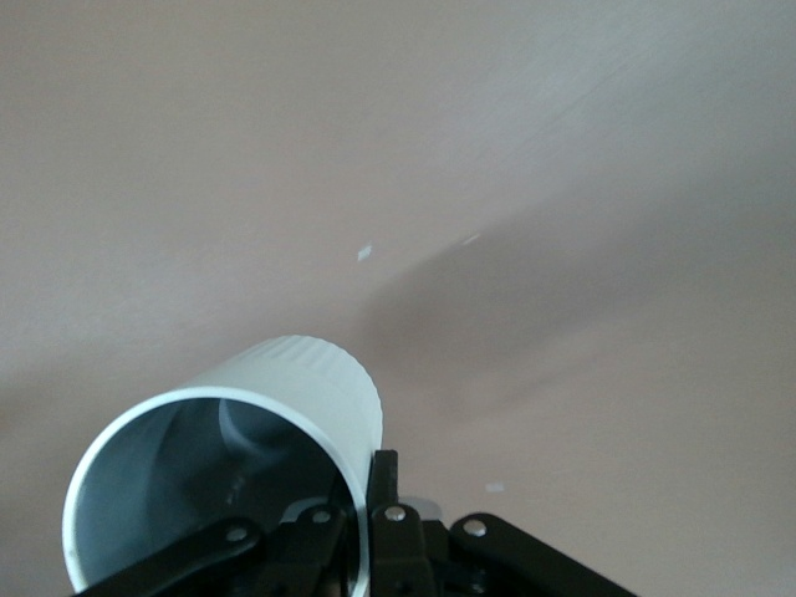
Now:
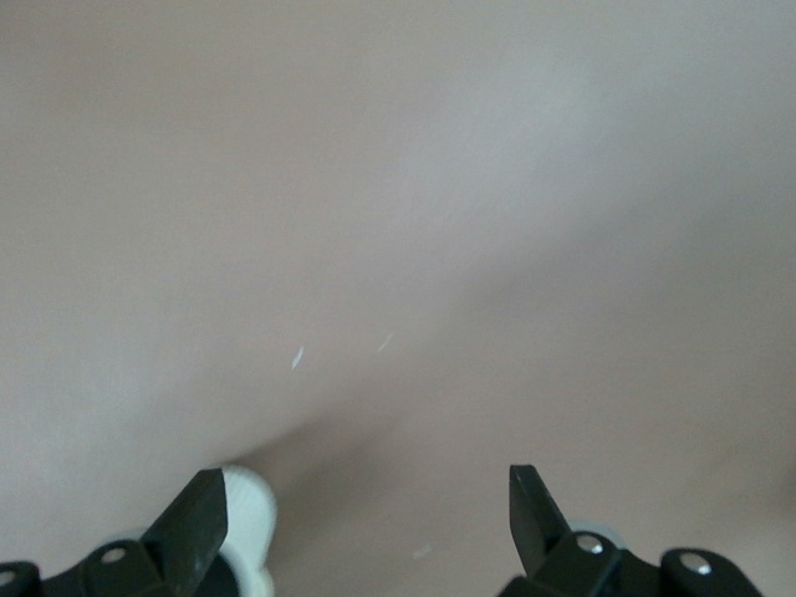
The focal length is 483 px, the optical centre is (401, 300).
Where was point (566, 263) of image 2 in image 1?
[719, 141]
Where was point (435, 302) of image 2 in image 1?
[541, 187]
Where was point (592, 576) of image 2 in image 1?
on the gripper
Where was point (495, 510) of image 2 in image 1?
[593, 448]
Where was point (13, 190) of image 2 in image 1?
[37, 28]
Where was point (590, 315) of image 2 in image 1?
[743, 213]
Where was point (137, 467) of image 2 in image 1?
[181, 365]
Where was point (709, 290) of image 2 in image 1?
out of view
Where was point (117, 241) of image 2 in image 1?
[158, 97]
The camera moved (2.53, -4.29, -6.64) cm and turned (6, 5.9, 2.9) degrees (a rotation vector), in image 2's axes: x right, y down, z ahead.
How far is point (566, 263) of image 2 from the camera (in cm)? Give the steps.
Same point in image 1: (719, 141)
Lens distortion: small
Without the rotation = (719, 141) rotated by (-6, -5.9, -2.9) degrees = (638, 190)
Disparity in y = 190 - 263 = -73 px
Pixels from centre = 190 - 300 = -110 px
Depth = (focal length · move down - pixels from centre · move ahead) / disparity = (483 · (-4.29) - (-110) · (-6.64)) / (-73) = (-2072.07 - 730.4) / (-73) = -2802.47 / (-73) = 38.4 cm
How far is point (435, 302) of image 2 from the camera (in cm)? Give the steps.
Same point in image 1: (541, 187)
Lens distortion: small
Without the rotation = (541, 187) rotated by (-6, -5.9, -2.9) degrees = (482, 236)
Disparity in y = 236 - 302 = -66 px
Pixels from centre = 236 - 300 = -64 px
Depth = (focal length · move down - pixels from centre · move ahead) / disparity = (483 · (-4.29) - (-64) · (-6.64)) / (-66) = (-2072.07 - 424.96) / (-66) = -2497.03 / (-66) = 37.8 cm
